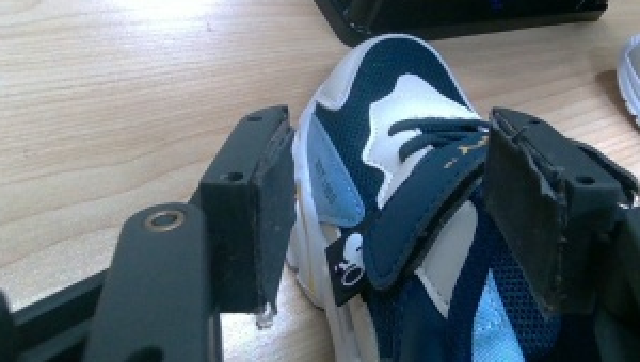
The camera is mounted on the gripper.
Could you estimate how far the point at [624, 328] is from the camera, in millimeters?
67 millimeters
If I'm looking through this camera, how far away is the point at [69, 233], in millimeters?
175 millimeters
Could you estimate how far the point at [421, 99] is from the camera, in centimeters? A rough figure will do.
19 centimeters
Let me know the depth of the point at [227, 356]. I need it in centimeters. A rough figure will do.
17 centimeters
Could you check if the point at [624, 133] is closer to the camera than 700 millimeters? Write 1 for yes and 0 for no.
1
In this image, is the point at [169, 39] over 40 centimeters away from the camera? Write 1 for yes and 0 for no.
0
